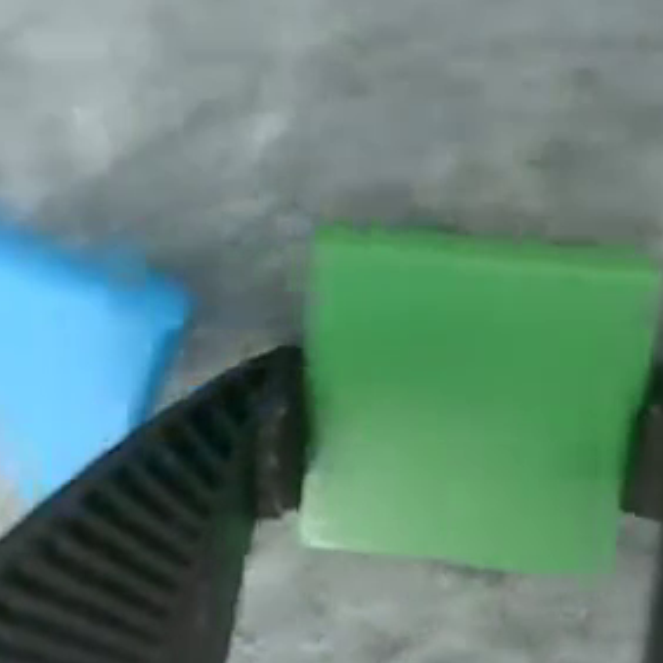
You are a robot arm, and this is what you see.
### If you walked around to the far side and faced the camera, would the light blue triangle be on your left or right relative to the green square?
Right

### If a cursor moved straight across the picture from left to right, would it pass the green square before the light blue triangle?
No

